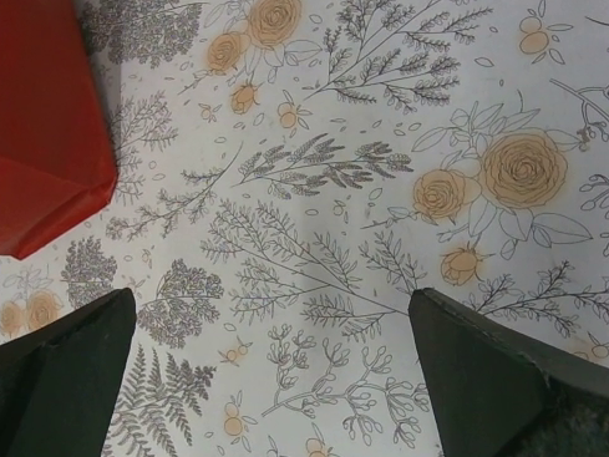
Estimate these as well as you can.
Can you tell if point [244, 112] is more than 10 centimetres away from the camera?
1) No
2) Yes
2
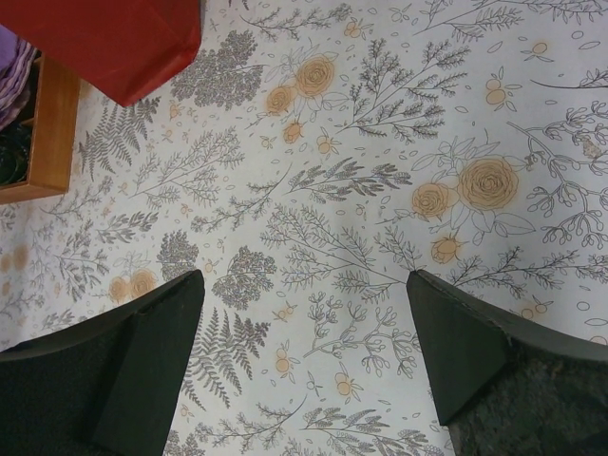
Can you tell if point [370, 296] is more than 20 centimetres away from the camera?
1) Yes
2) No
1
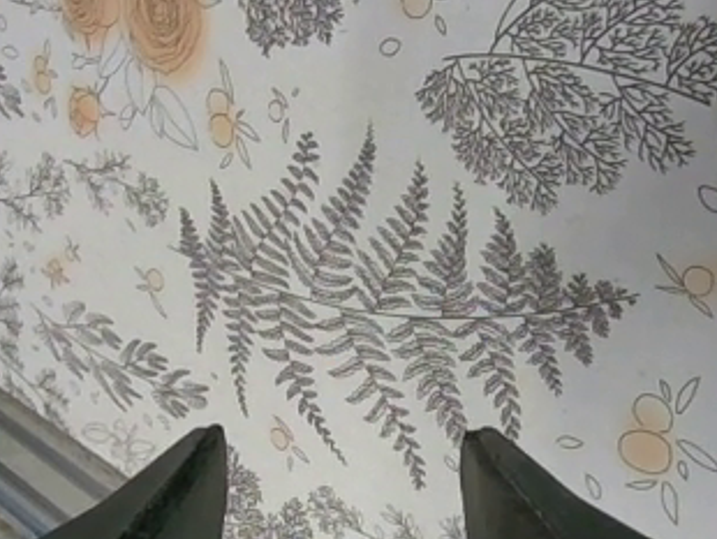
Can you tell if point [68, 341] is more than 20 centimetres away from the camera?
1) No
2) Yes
2
